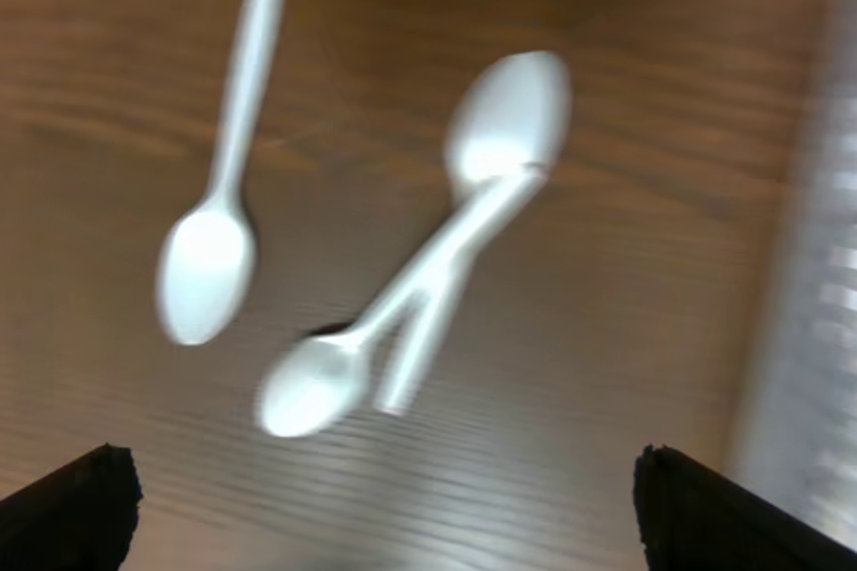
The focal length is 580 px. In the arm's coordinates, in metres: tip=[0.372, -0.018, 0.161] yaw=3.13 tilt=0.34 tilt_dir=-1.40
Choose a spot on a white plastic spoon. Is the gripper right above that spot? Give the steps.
White plastic spoon: at (313, 387)
Where the gripper would land: (400, 303)
Offset right in the image ≈ -0.039 m
Offset up in the image ≈ -0.039 m
Image right, in the arm's axes = (cos(yaw), sin(yaw)) = (cos(3.13), sin(3.13)) = (-1.000, 0.012)
Image up, in the arm's axes = (-sin(yaw), cos(yaw)) = (-0.012, -1.000)
Move = offset right × image right + offset up × image up = -0.039 × (-1.000, 0.012) + (-0.039) × (-0.012, -1.000) = (0.039, 0.039) m
Target = tip + move = (0.372, -0.018) + (0.039, 0.039) = (0.411, 0.021) m
Distance to move = √(0.039² + 0.039²) = 0.055 m
Lined up (within 0.02 m)? 0.055 ≥ 0.02, so no
